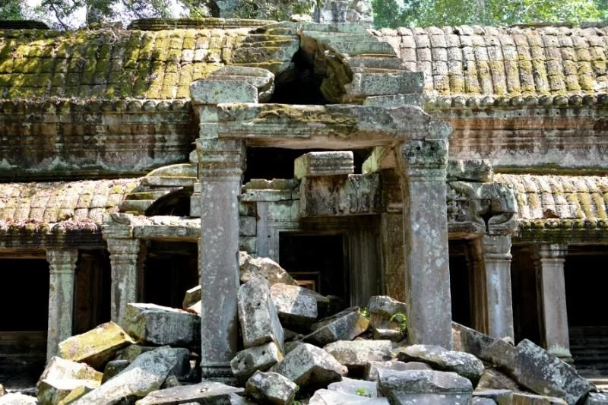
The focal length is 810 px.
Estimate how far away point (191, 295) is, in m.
8.320
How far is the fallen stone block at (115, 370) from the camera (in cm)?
701.6
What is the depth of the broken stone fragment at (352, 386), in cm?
614.8
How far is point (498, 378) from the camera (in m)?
6.652
